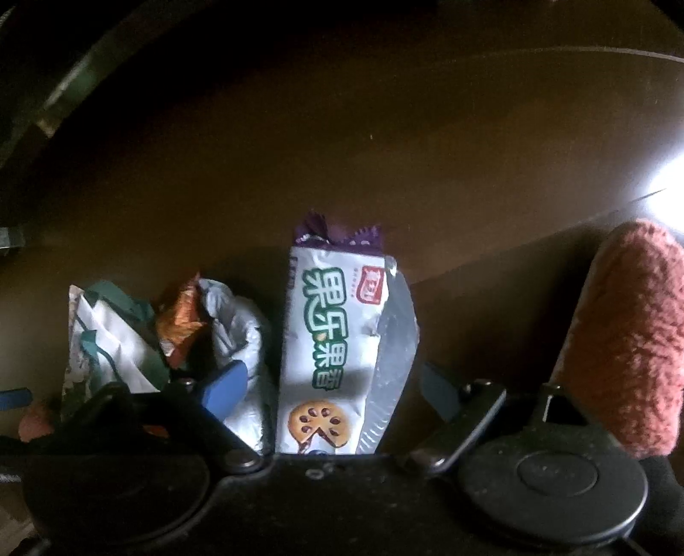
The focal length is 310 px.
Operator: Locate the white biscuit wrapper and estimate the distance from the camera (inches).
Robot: 337,351, 6.4 inches
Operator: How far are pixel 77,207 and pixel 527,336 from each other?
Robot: 16.7 inches
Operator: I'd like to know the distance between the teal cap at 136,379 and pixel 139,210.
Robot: I can't see the teal cap here.
